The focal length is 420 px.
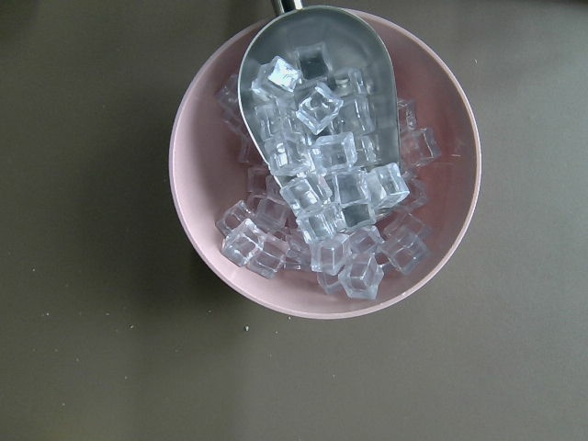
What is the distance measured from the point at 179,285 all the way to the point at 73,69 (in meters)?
0.21

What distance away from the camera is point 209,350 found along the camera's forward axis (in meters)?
0.36

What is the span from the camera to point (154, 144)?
0.37m

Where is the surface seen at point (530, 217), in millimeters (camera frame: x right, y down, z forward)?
(204, -2, 368)

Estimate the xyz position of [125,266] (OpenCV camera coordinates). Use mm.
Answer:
(-146, 41, 365)

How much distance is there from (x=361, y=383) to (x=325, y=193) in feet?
0.60

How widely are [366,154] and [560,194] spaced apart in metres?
0.20

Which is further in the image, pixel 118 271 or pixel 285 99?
pixel 118 271

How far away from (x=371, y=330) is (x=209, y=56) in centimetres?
27.6

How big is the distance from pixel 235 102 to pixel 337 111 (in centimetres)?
7.6

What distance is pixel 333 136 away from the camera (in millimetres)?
275

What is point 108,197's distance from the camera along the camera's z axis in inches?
14.42

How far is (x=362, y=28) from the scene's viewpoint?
0.849ft

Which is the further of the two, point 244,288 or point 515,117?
point 515,117

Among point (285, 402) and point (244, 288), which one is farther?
point (285, 402)

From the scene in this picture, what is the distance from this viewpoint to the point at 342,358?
36.4 cm

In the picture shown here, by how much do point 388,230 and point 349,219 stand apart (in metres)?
0.04

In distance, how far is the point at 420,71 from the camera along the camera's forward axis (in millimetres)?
290

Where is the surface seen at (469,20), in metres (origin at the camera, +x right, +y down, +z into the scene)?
(0.153, -0.174, 0.372)

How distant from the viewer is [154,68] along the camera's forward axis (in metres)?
0.37

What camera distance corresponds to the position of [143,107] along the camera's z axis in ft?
1.21
